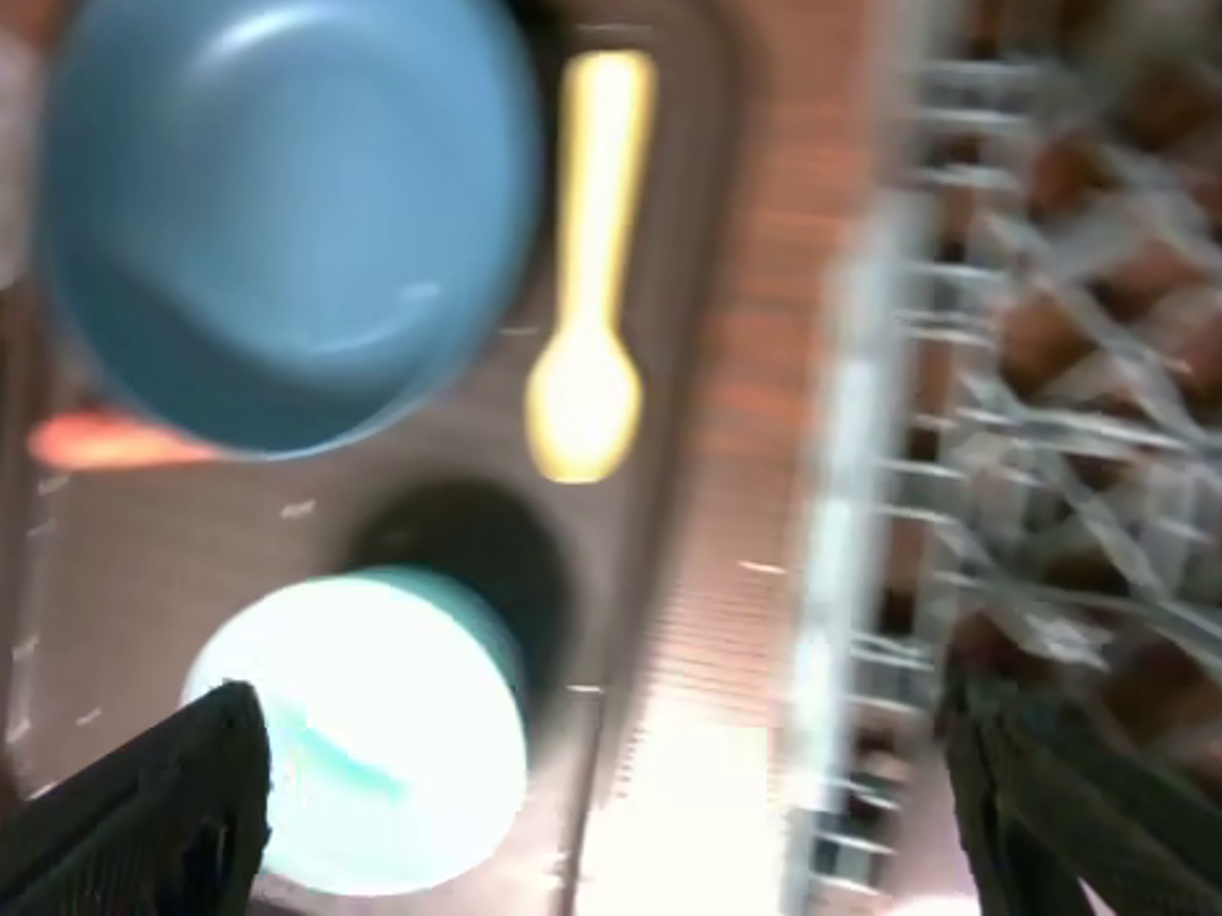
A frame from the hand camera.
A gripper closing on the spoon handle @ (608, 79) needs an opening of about 2.8 cm.
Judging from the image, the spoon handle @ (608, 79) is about 10.2 cm long.
